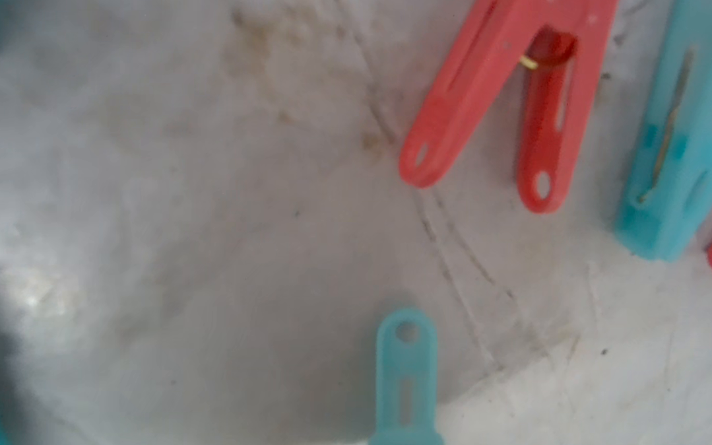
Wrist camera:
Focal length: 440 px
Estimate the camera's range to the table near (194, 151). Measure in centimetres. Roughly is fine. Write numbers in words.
seven centimetres
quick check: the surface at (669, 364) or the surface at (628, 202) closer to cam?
the surface at (628, 202)
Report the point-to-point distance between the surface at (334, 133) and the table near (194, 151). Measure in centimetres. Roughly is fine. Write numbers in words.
two centimetres
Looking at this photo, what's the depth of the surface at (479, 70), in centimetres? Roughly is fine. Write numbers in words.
six centimetres
